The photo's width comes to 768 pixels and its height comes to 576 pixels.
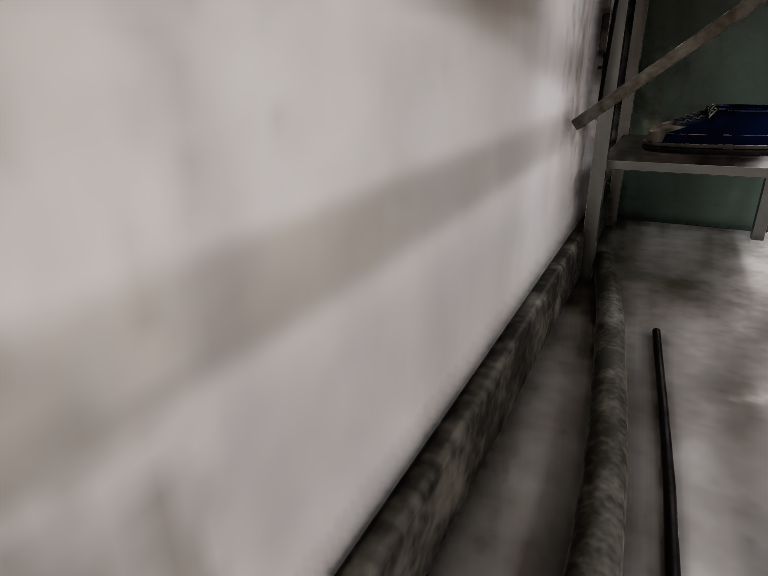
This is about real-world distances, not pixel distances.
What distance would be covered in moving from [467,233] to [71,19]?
42.5 cm

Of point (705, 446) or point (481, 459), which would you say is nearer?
point (481, 459)

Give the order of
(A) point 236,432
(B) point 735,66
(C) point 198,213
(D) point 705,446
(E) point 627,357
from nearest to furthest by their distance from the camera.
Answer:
1. (C) point 198,213
2. (A) point 236,432
3. (D) point 705,446
4. (E) point 627,357
5. (B) point 735,66

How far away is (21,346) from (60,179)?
5.5cm

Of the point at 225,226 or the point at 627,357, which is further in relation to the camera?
the point at 627,357

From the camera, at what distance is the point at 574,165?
3.594 ft

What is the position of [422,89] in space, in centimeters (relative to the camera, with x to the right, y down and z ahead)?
(2.9, -14.9, 39.9)

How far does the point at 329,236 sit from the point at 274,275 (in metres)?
0.053

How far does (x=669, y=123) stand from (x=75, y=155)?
56.04 inches

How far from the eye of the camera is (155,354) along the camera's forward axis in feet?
0.712

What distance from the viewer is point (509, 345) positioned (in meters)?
0.707

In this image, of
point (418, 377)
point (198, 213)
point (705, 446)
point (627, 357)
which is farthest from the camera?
point (627, 357)

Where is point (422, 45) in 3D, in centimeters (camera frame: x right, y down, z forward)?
(2.8, -17.7, 38.8)

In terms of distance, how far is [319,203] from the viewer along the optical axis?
0.996ft

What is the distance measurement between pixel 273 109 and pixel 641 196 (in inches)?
64.94

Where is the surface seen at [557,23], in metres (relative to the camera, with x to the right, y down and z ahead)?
(0.247, -0.376, 0.757)

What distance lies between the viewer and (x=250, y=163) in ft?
0.815

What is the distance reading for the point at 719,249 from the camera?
1.404 metres

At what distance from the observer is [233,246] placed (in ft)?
0.811

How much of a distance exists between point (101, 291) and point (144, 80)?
0.078 metres

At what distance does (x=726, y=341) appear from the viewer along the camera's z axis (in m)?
0.940

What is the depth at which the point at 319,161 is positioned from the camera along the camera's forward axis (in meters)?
0.297

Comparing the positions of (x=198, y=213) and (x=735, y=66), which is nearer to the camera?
(x=198, y=213)
